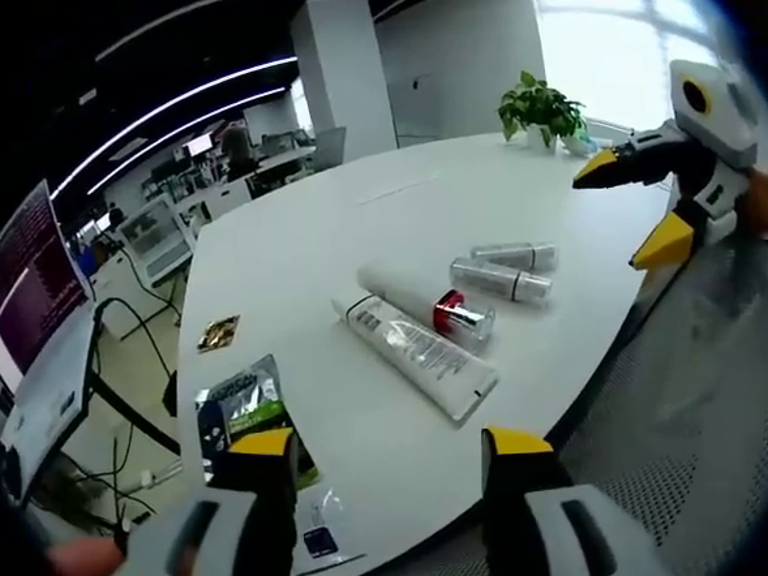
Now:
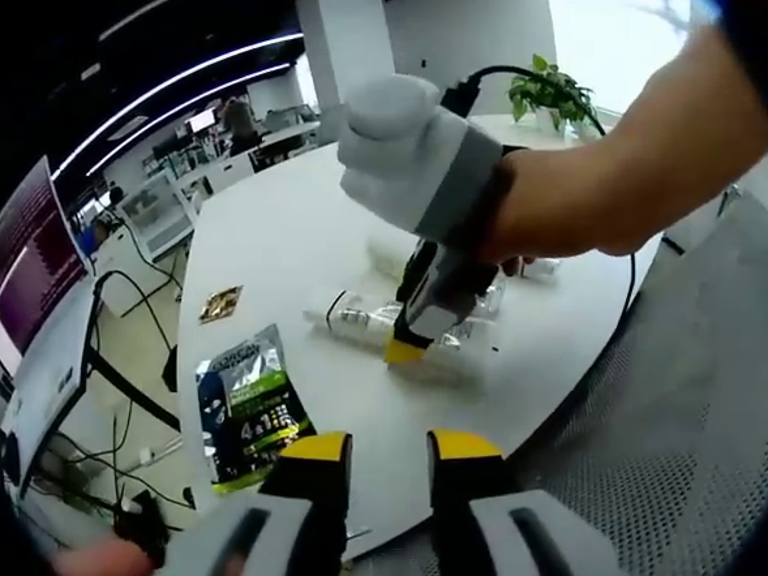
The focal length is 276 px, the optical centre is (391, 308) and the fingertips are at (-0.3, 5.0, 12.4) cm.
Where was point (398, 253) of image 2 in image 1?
[393, 282]
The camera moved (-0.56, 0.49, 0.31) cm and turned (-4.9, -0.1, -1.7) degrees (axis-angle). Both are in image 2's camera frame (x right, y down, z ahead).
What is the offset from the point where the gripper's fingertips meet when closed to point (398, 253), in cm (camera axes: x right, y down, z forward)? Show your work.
In image 1: (393, 282)
Lens distortion: small
Without the rotation = (393, 282) rotated by (4.9, 0.1, 1.7) degrees = (395, 258)
Disparity in y = 258 - 253 = 5 px, too small to triangulate
Depth: about 29.6 cm
Right of the camera = (x - centre x) * depth / focal length = (398 - 391) * 29.6 / 276 = 0.8 cm
Down from the camera = (y - centre y) * depth / focal length = (253 - 308) * 29.6 / 276 = -5.9 cm
From the fingertips = (right, down, depth) - fingertips = (0.8, -5.9, 29.6) - (-0.3, 5.0, 12.4) = (1.1, -10.9, 17.2) cm
Between the fingers? no
